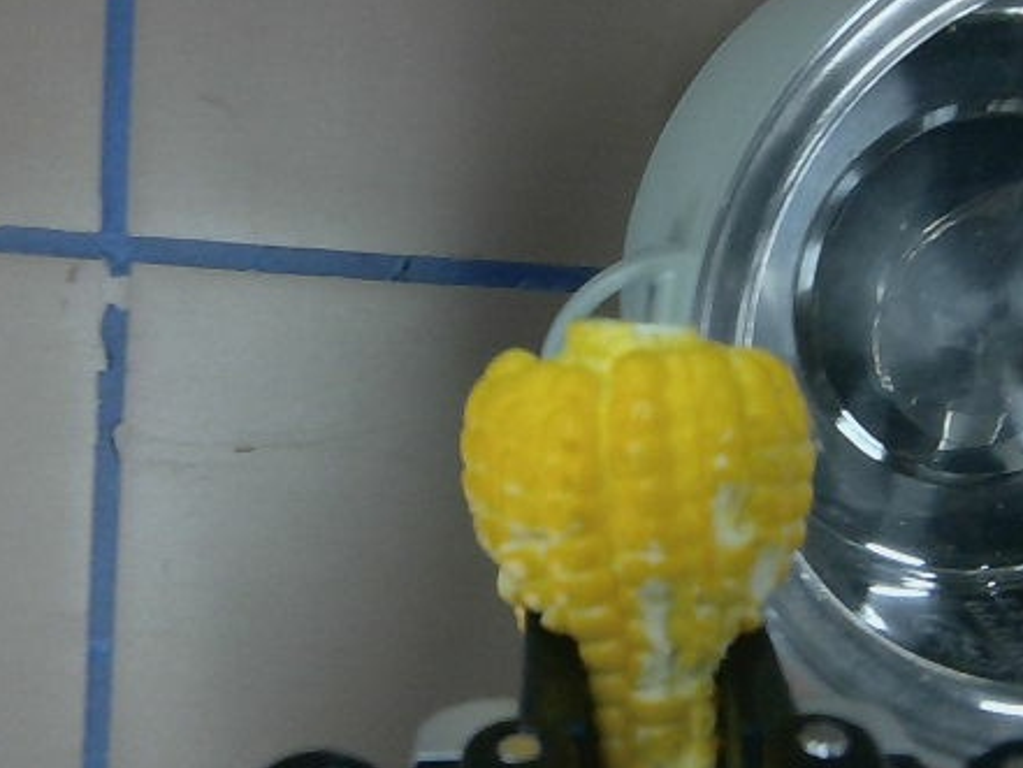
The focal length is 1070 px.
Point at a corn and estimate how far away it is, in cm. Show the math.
Location: (636, 462)
Edges: (499, 571), (787, 571)
Apparent size = 787 − 499 = 288 px
True size ≈ 3.9 cm
Distance from the camera = focal length × true size / apparent size = 1070 × 3.9 / 288 = 14.5 cm
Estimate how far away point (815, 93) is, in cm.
24.0
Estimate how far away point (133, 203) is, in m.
0.363
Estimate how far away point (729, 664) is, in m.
0.138
